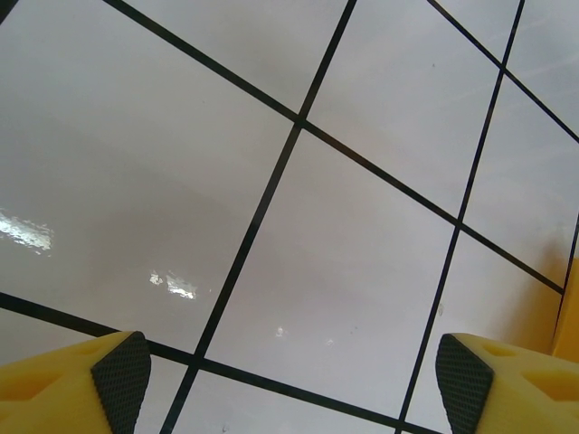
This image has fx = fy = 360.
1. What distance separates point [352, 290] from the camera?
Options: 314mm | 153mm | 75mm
153mm
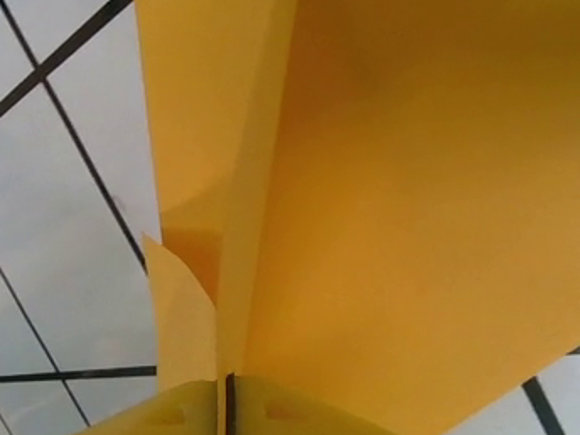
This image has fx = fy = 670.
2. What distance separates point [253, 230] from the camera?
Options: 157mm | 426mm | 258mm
157mm
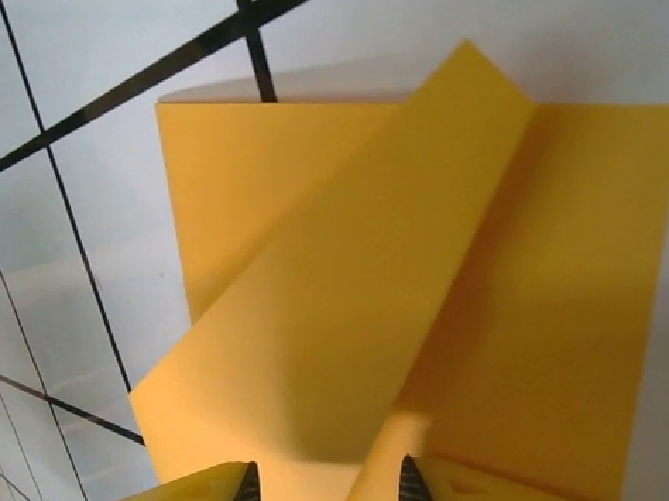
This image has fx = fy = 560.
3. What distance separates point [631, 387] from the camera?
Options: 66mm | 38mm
66mm
